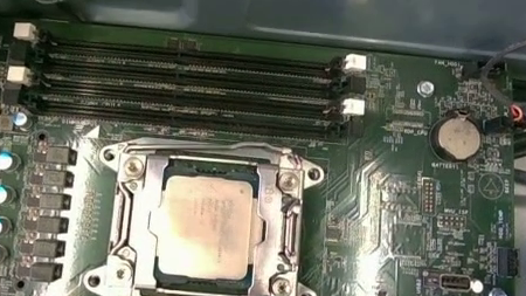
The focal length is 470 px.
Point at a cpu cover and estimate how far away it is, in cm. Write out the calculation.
Location: (136, 215)
Opposite edges: (111, 220), (300, 233)
Size in the image = √((300 − 111)² + (233 − 220)²) = 189 px
Actual size ≈ 8.3 cm
Depth = focal length × actual size ÷ size in the image = 470 × 8.3 ÷ 189 = 20.6 cm
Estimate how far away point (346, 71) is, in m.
0.210
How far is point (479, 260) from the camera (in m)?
0.211
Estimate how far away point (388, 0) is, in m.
0.182
